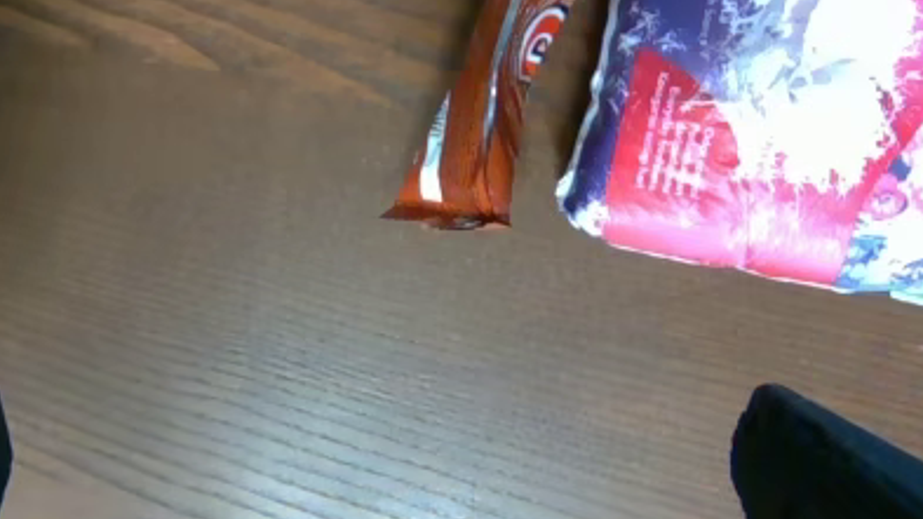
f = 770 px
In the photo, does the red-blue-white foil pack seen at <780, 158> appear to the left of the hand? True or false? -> false
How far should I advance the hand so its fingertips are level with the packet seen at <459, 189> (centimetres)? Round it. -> 16 centimetres
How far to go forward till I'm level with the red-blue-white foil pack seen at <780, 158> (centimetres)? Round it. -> 14 centimetres
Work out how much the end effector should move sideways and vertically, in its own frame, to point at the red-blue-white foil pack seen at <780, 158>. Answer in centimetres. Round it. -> right by 13 centimetres, down by 3 centimetres
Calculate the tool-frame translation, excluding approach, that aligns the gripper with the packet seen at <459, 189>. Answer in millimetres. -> right by 33 millimetres, down by 55 millimetres
